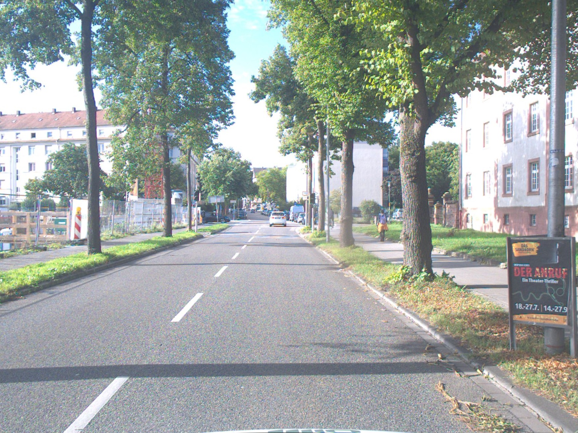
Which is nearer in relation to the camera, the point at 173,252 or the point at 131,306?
the point at 131,306

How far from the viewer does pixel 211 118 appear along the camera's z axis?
100 feet

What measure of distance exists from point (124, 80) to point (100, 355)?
24.9 meters

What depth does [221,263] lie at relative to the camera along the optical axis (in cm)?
1820

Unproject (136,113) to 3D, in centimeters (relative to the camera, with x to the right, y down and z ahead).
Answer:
(-806, -517, 3063)

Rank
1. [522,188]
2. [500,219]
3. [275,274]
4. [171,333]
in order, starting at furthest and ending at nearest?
[500,219], [522,188], [275,274], [171,333]

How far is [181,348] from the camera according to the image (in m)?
6.59

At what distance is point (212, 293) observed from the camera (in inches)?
435

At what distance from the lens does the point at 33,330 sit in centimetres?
771

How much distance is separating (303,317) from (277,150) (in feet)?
136

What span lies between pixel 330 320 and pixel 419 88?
506 cm

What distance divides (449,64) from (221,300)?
5830 mm

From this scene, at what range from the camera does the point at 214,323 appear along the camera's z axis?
7983 mm

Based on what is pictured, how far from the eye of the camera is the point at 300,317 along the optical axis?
8.75 metres

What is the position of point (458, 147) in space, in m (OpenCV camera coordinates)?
(13.76, -5.33, 47.32)

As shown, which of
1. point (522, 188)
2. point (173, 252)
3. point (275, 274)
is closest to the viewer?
point (275, 274)

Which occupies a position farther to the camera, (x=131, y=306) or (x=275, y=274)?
(x=275, y=274)

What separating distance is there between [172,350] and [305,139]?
4123cm

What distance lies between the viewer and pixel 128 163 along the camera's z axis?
93.4 feet

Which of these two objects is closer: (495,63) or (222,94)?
(495,63)

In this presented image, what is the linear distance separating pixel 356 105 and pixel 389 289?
12.3 metres

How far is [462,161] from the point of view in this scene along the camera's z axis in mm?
46501

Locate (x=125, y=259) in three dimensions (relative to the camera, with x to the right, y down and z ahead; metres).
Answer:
(-5.38, 1.35, 19.20)
